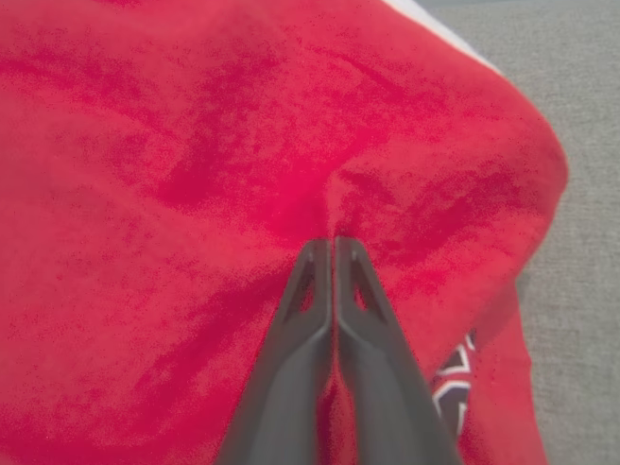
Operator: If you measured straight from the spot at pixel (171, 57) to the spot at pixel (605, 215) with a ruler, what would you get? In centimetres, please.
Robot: 13.1 cm.
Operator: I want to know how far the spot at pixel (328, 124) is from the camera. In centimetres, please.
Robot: 11.5 cm.
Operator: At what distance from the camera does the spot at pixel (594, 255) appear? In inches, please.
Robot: 5.1 in.
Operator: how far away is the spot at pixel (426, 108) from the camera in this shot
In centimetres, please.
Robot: 11.3 cm.
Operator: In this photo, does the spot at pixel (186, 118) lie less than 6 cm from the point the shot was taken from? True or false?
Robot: False.
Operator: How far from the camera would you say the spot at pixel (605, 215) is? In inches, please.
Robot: 5.3 in.
